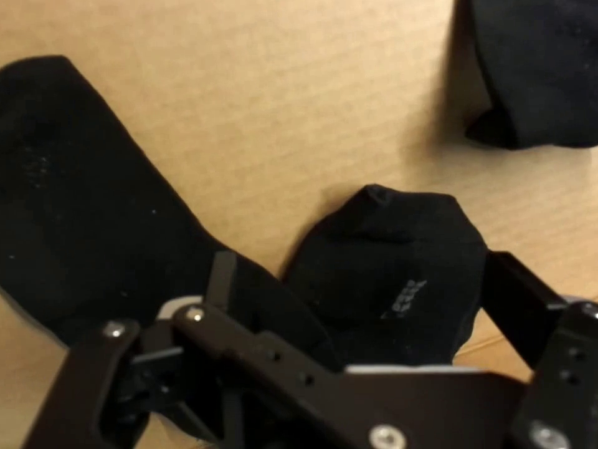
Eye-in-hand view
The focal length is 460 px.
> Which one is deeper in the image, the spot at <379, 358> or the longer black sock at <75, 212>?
Given the longer black sock at <75, 212> and the spot at <379, 358>, the farther one from the lens is the spot at <379, 358>.
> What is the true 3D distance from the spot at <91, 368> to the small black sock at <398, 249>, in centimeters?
The actual distance between the spot at <91, 368> and the small black sock at <398, 249> is close to 13.8 centimetres.
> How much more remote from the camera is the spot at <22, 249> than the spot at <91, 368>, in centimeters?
Relative to the camera, the spot at <22, 249> is deeper than the spot at <91, 368> by 8.2 centimetres.
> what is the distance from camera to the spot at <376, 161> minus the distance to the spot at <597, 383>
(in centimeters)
The additional distance from the camera to the spot at <376, 161>, beyond the spot at <597, 383>, is 11.7 centimetres.
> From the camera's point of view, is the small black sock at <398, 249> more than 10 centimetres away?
yes
